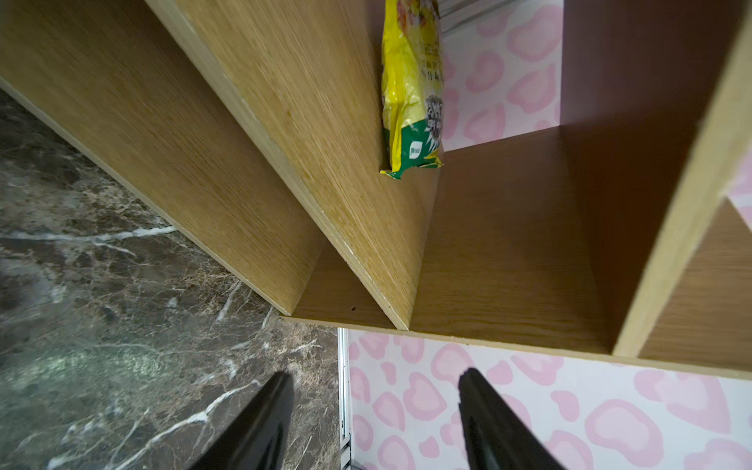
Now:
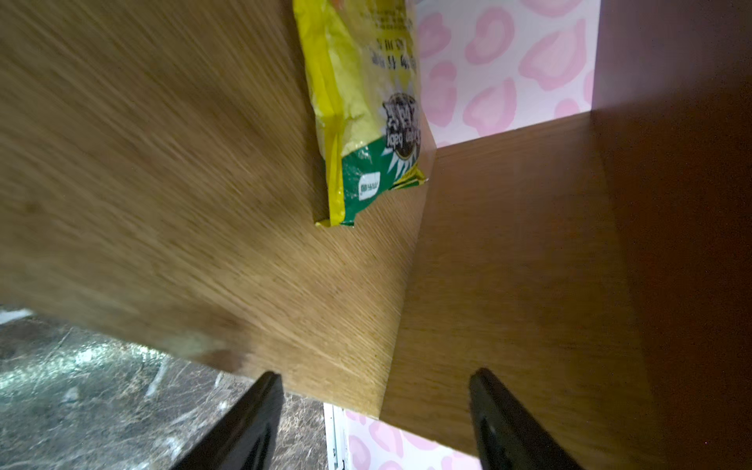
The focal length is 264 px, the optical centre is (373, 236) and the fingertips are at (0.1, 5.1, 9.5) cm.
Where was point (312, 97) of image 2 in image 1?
[384, 91]
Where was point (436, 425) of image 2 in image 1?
[453, 326]
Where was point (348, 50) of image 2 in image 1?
[412, 63]
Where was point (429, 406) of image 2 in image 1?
[447, 316]
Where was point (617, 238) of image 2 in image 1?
[575, 204]
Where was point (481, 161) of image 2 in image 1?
[479, 160]
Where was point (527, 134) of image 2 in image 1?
[513, 141]
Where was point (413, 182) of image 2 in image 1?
[433, 164]
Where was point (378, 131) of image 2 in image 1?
[424, 114]
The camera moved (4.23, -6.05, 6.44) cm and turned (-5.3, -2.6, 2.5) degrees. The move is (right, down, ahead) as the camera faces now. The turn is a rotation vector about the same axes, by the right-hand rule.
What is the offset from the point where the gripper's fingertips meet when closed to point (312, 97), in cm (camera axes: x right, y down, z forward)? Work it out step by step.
Same point in image 1: (384, 91)
Lens distortion: small
With the camera's turn undone = (384, 91) rotated by (5.3, 2.6, -2.5) degrees = (390, 56)
Parallax in x = 390 - 312 = 78 px
Pixels from centre = 390 - 373 = 17 px
Depth = (focal length * move right - pixels from centre * move ahead) / parallax = (264 * 4.23 - 17 * 6.44) / 78 = (1116.72 - 109.48) / 78 = 1007.24 / 78 = 12.9 cm
Right of the camera: about -3.0 cm
Down from the camera: about -6.3 cm
Offset = (right, down, depth) - fingertips = (-3.0, -6.3, 12.9) - (0.1, 5.1, 9.5) = (-3.1, -11.4, 3.4) cm
Is that point where the fingertips would close? no
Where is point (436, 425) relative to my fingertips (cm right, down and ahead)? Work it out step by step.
Same point in image 1: (453, 326)
Lens distortion: small
With the camera's turn undone = (453, 326) rotated by (5.3, 2.6, -2.5) degrees = (467, 297)
Parallax in y = 297 - 425 = -128 px
Pixels from centre = 297 - 236 = 61 px
Depth = (focal length * move down - pixels from centre * move ahead) / parallax = (264 * (-6.05) - 61 * 6.44) / (-128) = (-1597.2 - 392.84) / (-128) = -1990.04 / (-128) = 15.5 cm
Right of the camera: about 3.7 cm
Down from the camera: about 10.4 cm
Offset = (right, down, depth) - fingertips = (3.7, 10.4, 15.5) - (0.1, 5.1, 9.5) = (3.6, 5.3, 6.0) cm
Is that point where the fingertips would close? no
